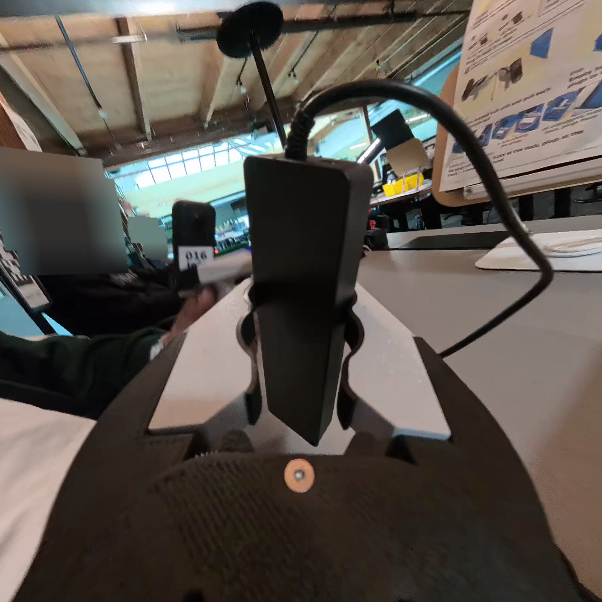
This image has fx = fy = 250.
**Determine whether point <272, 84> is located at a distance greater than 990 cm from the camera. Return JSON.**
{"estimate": false}

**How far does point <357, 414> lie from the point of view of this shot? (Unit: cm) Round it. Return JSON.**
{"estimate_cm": 7}

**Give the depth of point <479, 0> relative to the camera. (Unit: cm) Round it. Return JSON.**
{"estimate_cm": 40}

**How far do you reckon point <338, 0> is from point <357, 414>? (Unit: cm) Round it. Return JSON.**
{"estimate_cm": 342}

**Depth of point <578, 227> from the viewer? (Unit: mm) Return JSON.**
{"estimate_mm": 470}

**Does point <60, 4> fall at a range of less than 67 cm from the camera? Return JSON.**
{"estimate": false}

